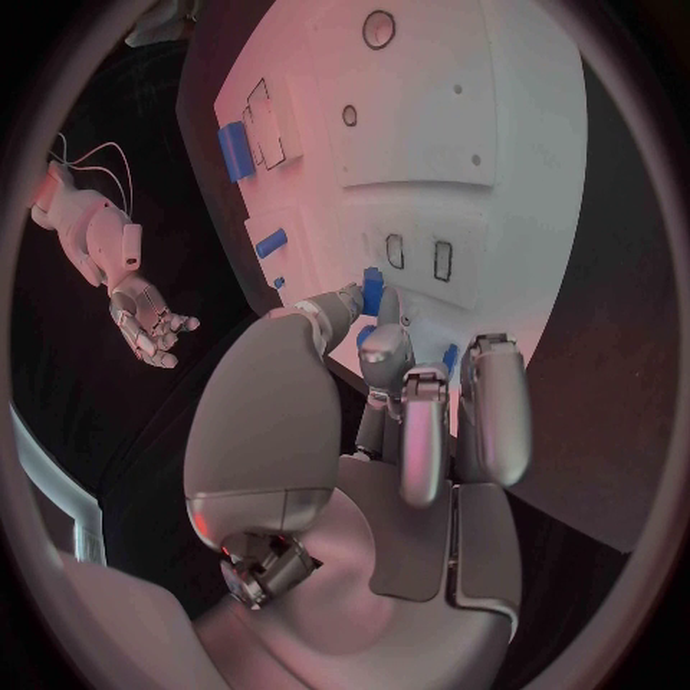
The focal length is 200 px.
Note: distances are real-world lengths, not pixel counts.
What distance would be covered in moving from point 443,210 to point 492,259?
0.124 feet

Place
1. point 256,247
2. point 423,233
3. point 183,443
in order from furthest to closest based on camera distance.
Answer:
point 183,443 > point 256,247 > point 423,233

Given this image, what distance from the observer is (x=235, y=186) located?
0.801ft

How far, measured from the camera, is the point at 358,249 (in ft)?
0.518

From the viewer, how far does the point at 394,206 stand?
0.117 meters

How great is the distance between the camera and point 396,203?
11.7cm

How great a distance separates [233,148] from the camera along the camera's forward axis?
0.158 m

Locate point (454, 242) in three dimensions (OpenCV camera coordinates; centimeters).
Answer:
(6.5, -5.0, 10.1)

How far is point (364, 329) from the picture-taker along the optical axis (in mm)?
222

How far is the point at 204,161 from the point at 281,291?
29.3 centimetres

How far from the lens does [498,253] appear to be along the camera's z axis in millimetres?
90

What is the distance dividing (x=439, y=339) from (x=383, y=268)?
69 mm

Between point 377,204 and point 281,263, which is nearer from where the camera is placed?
point 377,204

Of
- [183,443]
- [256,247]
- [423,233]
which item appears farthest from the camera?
[183,443]

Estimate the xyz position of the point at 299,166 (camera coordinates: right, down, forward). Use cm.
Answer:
(-4.4, -13.4, 15.1)

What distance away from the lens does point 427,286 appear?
132 mm

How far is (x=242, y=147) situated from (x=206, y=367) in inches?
40.19

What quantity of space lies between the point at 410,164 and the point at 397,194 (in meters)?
0.023

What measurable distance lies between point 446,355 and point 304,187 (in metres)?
0.179

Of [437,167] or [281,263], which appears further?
[281,263]

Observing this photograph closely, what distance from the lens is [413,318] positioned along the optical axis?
16.2 cm

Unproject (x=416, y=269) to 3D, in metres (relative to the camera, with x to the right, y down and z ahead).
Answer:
(0.049, -0.043, 0.131)

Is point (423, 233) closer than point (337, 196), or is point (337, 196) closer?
point (423, 233)
